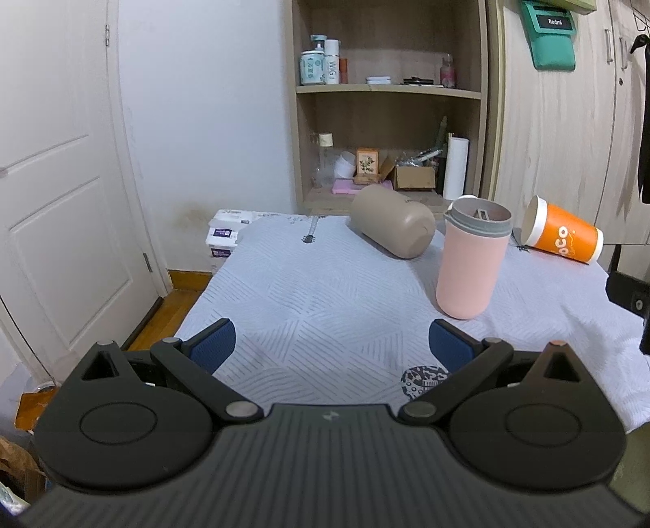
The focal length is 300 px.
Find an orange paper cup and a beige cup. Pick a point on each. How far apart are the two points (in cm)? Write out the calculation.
Orange paper cup: at (563, 235), depth ≈ 35.0 cm
Beige cup: at (392, 225), depth ≈ 36.8 cm
Offset in the image plane ≈ 26.9 cm
Depth offset = 36.8 − 35.0 = 1.8 cm
Distance = √(offset in the image plane² + depth offset²) = √(26.9² + 1.8²) = 27.0 cm
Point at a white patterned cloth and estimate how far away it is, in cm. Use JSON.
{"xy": [325, 292], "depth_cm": 33.7}
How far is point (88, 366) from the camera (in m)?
0.065
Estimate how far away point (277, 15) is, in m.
0.840
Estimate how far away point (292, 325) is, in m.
0.290
